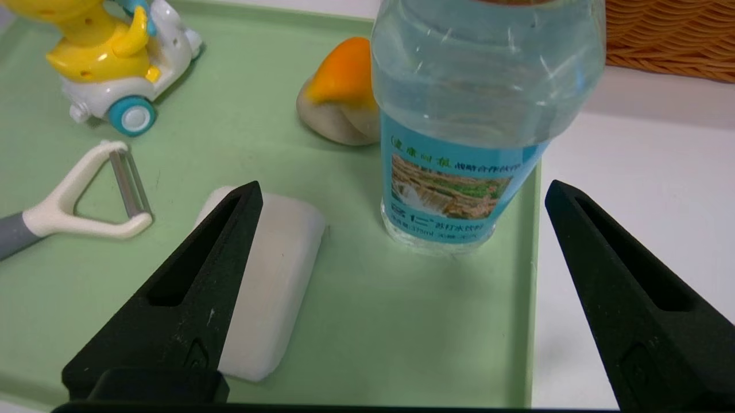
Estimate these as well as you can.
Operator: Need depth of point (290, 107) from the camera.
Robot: Roughly 24.7 cm from the viewpoint.
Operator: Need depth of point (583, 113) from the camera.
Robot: Roughly 24.0 cm from the viewpoint.
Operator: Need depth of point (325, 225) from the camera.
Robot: Roughly 21.0 cm from the viewpoint.
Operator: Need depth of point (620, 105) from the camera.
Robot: Roughly 24.2 cm from the viewpoint.
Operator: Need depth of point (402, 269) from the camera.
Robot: Roughly 19.9 cm from the viewpoint.
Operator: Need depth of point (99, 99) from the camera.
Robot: Roughly 21.3 cm from the viewpoint.
